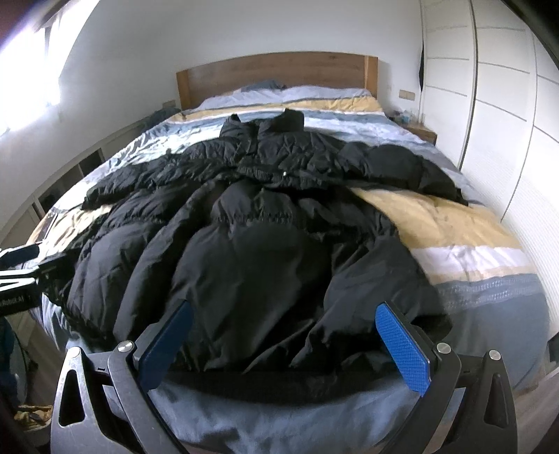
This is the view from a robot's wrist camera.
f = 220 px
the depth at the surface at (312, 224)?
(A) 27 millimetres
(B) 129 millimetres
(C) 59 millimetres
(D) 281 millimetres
D
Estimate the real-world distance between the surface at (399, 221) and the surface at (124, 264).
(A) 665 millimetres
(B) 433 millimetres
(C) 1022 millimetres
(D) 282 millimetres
B
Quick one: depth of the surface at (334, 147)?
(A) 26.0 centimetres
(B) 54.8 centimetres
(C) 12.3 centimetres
B
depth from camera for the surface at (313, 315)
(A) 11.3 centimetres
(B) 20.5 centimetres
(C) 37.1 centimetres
B
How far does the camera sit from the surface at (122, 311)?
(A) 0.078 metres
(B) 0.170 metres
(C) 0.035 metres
B
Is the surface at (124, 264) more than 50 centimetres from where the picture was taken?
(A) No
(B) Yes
A
